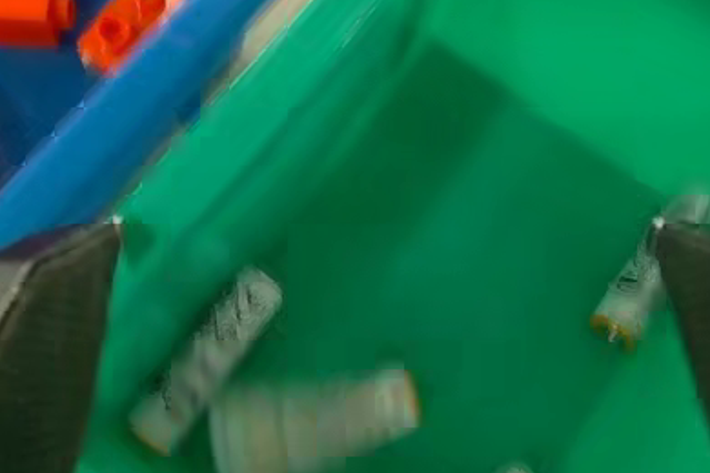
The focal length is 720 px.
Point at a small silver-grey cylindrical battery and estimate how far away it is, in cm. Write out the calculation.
Position in the image: (168, 412)
Edges: (188, 345), (227, 376)
Span in the image = sqrt((227 - 188)^2 + (376 - 345)^2) = 50 px
Real span ≈ 1.3 cm
Distance = focal length * real span / span in the image = 720 * 1.3 / 50 = 18.7 cm
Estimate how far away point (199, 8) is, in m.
0.15
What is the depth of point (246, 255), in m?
0.19
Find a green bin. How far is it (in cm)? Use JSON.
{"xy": [545, 148], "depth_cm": 21.7}
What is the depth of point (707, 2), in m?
0.15
